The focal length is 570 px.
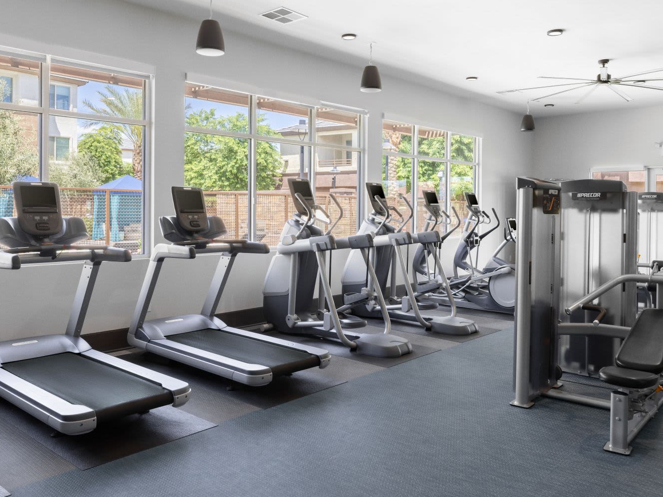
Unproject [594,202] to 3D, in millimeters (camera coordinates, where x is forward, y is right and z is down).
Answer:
(4606, 2165, -381)

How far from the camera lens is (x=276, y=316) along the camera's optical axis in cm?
626

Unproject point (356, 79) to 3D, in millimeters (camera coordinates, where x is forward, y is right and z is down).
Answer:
(8165, 367, -2464)

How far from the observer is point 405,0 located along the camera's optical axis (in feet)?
17.7

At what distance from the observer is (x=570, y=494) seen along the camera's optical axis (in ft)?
9.31

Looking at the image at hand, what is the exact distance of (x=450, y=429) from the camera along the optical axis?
12.1ft

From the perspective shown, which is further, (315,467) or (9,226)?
(9,226)

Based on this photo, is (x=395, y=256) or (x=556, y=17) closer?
(x=556, y=17)

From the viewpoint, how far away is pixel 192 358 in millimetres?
4642

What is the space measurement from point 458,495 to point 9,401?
116 inches

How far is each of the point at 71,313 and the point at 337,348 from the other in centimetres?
242

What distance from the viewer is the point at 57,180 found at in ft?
17.9

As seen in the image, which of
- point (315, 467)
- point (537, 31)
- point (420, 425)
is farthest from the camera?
point (537, 31)

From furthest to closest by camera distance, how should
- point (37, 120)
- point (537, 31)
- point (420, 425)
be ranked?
point (537, 31) > point (37, 120) > point (420, 425)

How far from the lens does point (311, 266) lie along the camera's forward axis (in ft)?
20.6

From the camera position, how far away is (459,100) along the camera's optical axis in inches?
397

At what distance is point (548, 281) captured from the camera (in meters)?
4.24

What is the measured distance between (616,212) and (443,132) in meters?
5.62

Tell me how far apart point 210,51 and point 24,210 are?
6.51ft

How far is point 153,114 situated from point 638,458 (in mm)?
5165

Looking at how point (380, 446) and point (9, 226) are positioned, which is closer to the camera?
point (380, 446)

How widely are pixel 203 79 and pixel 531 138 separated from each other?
8163 mm

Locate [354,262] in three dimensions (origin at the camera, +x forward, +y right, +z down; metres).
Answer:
(7.23, 0.30, 0.17)
